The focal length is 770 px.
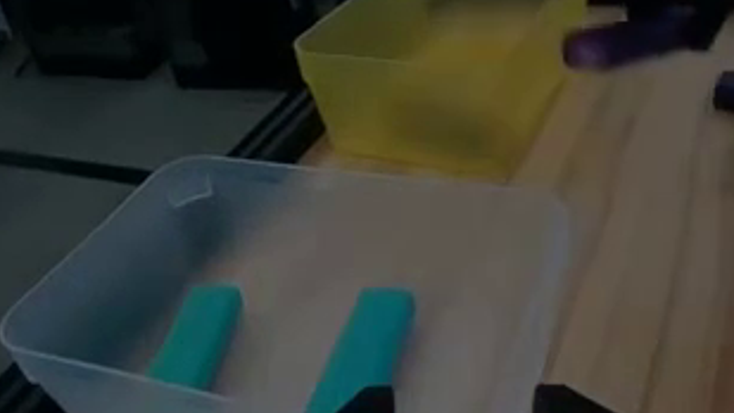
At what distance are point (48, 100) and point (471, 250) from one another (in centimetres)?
270.0

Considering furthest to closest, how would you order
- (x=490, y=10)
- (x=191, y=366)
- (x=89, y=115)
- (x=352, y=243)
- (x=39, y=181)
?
(x=89, y=115) > (x=39, y=181) > (x=490, y=10) > (x=352, y=243) > (x=191, y=366)

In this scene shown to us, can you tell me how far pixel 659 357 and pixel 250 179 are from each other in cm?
19.1

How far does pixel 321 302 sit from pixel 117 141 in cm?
220.4

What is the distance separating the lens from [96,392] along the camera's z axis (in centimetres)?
26.4

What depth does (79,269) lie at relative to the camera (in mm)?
308

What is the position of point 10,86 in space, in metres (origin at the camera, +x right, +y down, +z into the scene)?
(-1.300, -0.432, 2.911)

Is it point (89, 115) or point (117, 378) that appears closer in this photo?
point (117, 378)

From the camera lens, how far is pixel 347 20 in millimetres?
486

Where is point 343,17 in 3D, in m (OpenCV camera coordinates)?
(-0.014, -0.113, 0.481)

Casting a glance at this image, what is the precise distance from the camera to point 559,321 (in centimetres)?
32.8

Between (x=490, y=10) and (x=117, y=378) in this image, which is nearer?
(x=117, y=378)

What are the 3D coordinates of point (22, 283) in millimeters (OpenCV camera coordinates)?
(-833, 189, 1880)

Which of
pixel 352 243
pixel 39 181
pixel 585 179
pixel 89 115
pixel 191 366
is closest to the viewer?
pixel 191 366

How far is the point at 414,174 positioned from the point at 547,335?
155 mm

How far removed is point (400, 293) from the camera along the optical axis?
13.20 inches

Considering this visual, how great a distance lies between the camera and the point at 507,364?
0.311 metres

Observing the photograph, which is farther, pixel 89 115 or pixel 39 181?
pixel 89 115

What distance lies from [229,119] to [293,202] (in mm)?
2120

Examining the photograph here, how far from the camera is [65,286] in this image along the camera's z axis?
0.988 feet

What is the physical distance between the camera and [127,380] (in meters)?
0.246

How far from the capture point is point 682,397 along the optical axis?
0.284m

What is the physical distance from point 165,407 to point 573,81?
1.152 ft
